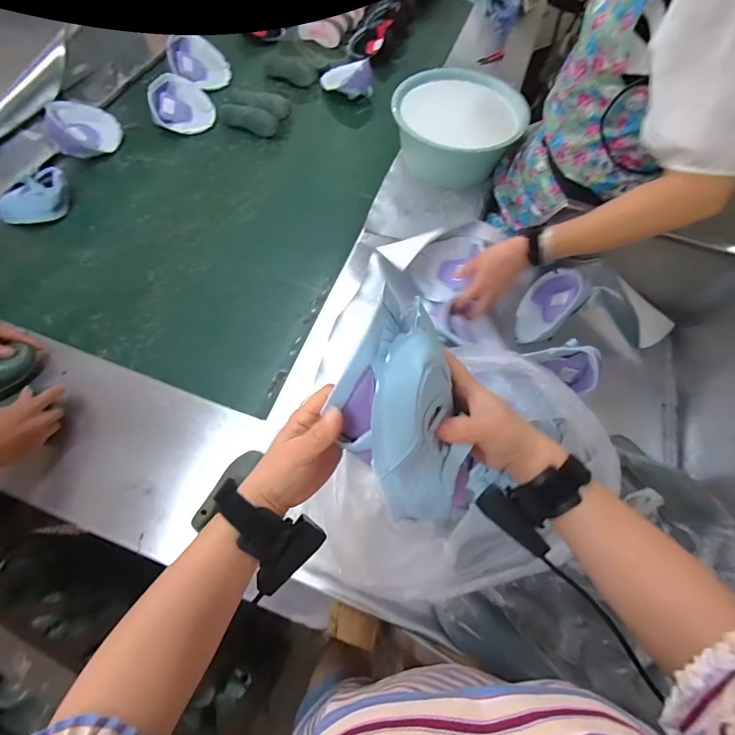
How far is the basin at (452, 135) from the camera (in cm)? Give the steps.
Edge pixels: (392, 116), (530, 116)
Real size ≈ 33.2 cm
Size in the image = 530 - 392 = 138 px
Focal length ≈ 380 px
Distance = focal length · real size / size in the image = 380 · 33.2 / 138 = 91.4 cm
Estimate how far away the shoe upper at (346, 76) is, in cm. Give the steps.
Edge pixels: (319, 79), (373, 79)
Real size ≈ 14.9 cm
Size in the image = 373 - 319 = 54 px
Distance = focal length · real size / size in the image = 380 · 14.9 / 54 = 104.9 cm
